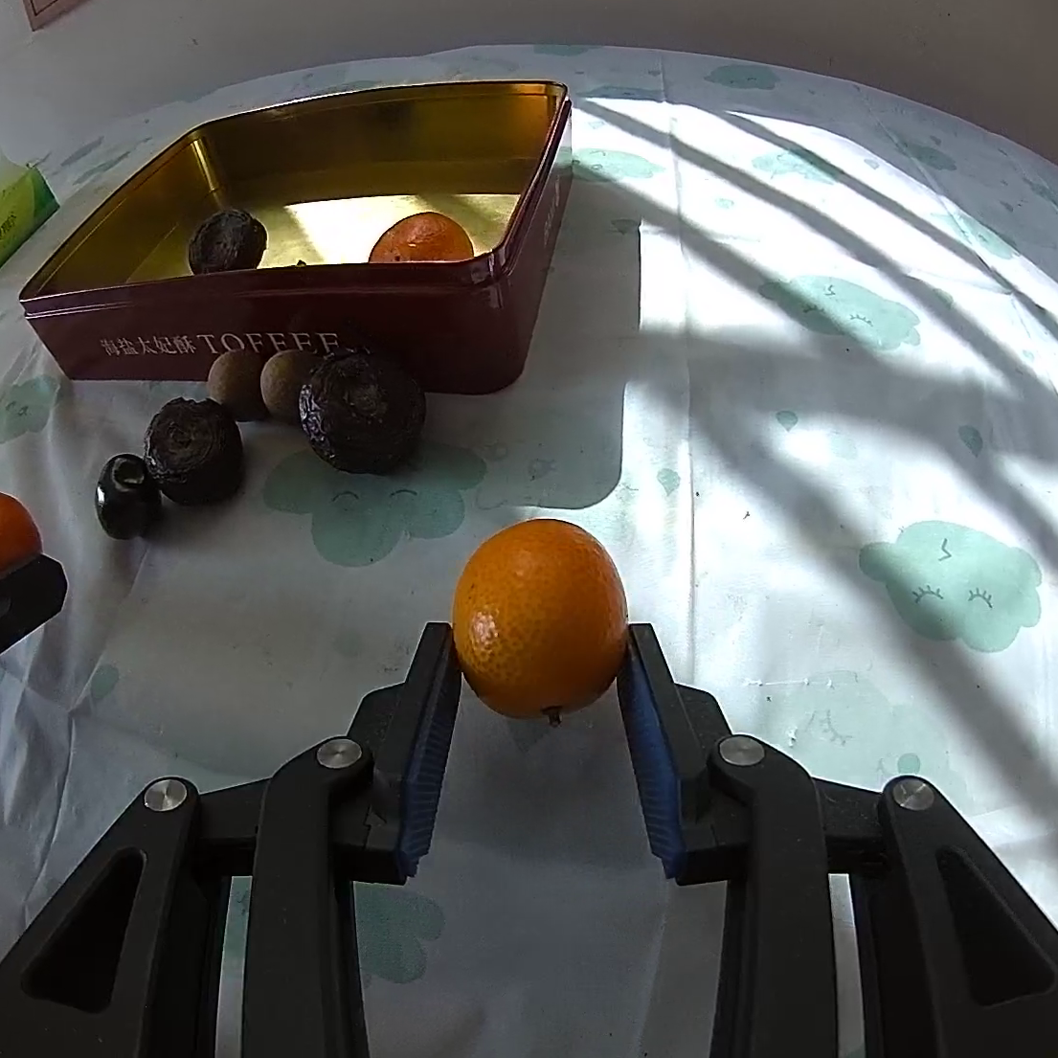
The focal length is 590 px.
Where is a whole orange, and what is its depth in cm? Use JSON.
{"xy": [537, 616], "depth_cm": 10.1}
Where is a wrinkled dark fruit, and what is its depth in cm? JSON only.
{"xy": [361, 408], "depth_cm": 16.2}
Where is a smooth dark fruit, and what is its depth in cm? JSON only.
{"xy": [127, 499], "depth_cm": 15.2}
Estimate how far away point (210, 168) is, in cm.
29.2
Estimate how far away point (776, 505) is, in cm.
16.1
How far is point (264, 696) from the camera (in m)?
0.14
